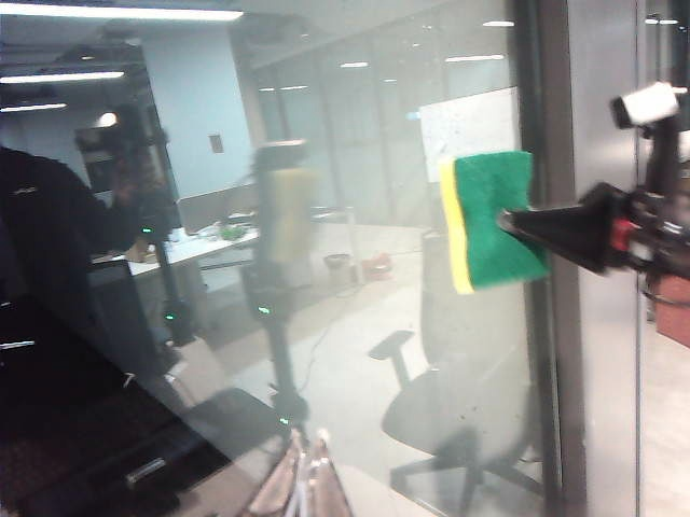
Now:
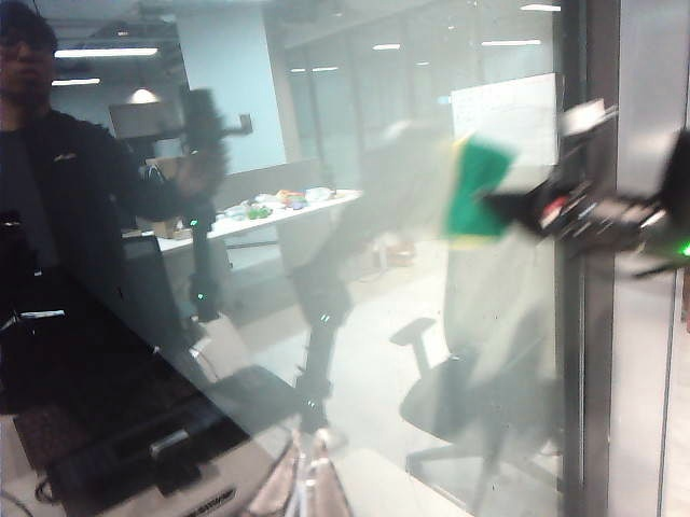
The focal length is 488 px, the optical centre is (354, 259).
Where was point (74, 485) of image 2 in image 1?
out of view
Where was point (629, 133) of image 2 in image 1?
[589, 143]
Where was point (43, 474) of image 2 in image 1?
[15, 512]
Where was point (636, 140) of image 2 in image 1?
[597, 150]
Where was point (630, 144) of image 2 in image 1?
[591, 154]
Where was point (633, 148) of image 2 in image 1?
[594, 157]
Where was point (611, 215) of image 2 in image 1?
moved
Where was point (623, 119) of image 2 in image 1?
[584, 130]
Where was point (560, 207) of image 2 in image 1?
moved
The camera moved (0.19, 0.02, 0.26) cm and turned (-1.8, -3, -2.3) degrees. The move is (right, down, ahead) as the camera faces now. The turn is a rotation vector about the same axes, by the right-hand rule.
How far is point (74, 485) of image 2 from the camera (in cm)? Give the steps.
Match in image 1: out of view, so can't triangulate
Depth ≈ 103.1 cm
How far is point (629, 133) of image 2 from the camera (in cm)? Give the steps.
Match in image 1: (589, 143)
Lens distortion: small
Without the rotation = (589, 143) rotated by (1.8, 3, 2.3) degrees = (628, 134)
Disparity in x = 628 − 629 = -1 px, too small to triangulate
Depth ≈ 65.0 cm
